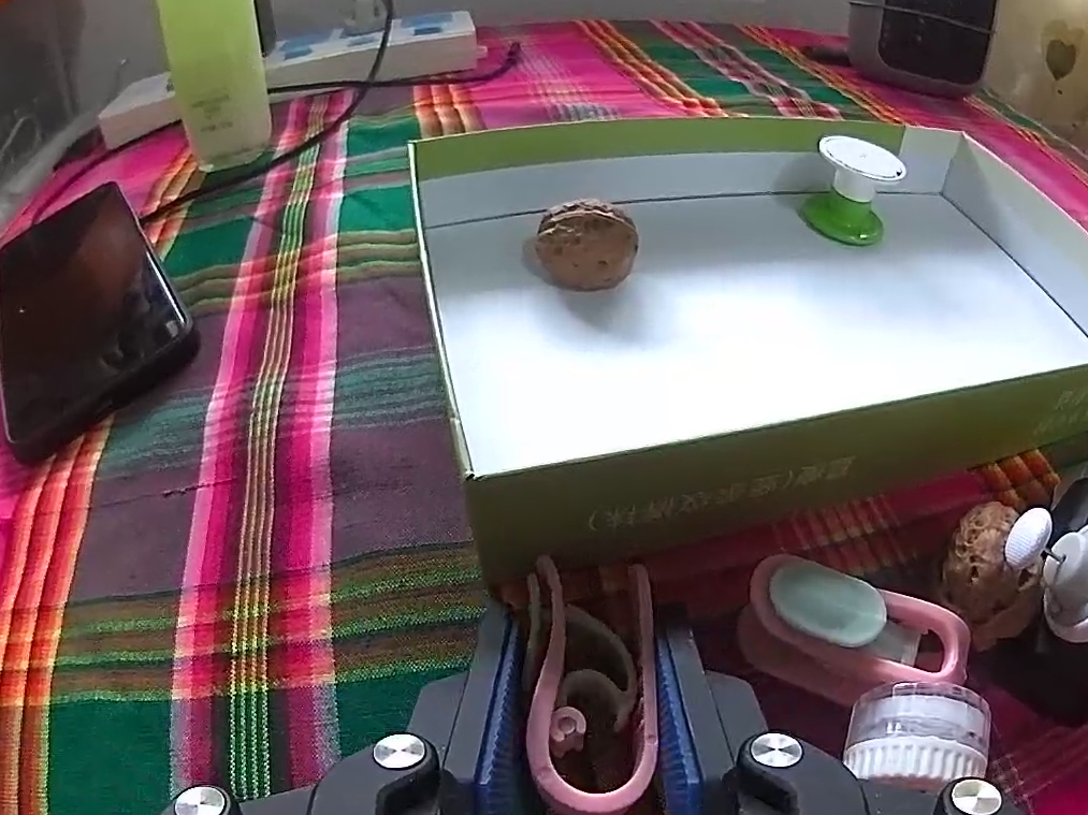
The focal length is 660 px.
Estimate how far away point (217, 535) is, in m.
0.14
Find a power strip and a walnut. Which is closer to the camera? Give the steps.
Power strip: at (370, 49), depth ≈ 32.6 cm
Walnut: at (586, 243), depth ≈ 18.4 cm
Comparison: 18.4 < 32.6
Closer: walnut
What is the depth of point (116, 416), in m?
0.17
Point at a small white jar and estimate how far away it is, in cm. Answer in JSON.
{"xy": [917, 731], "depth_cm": 9.3}
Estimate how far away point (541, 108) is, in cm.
29.4
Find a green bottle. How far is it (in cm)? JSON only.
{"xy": [214, 28], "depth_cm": 22.0}
